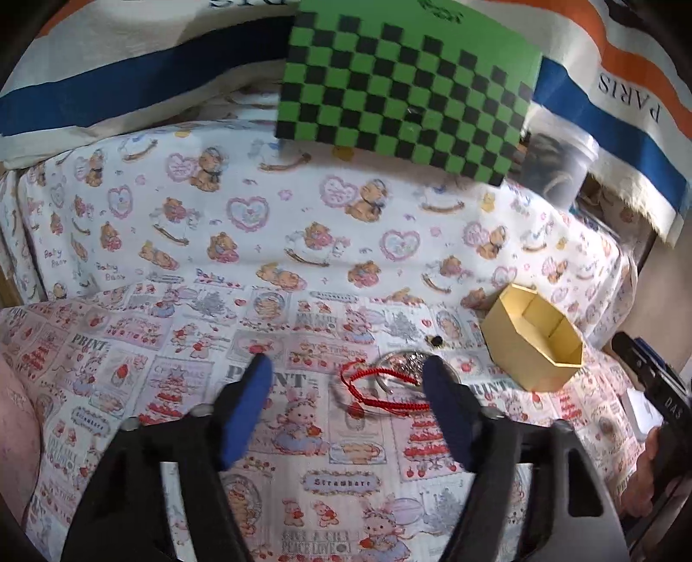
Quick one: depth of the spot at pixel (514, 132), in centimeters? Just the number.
14.1
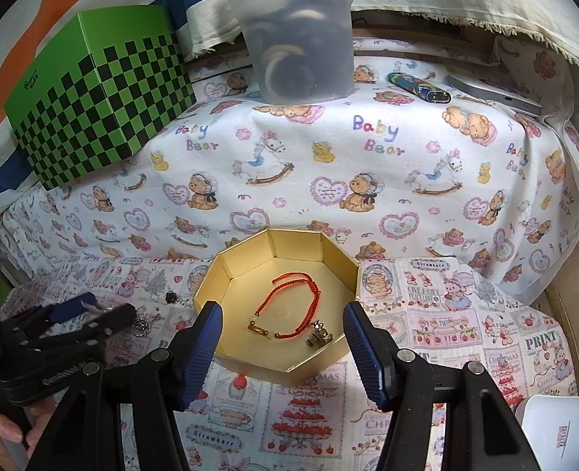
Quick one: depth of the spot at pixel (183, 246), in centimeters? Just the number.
25.9
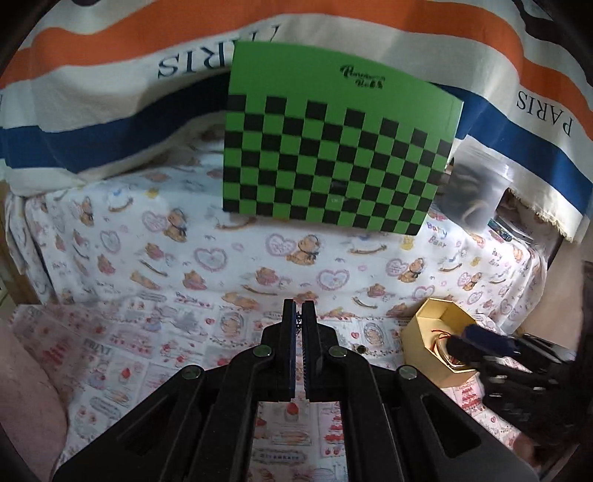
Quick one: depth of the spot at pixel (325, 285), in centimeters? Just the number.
24.8
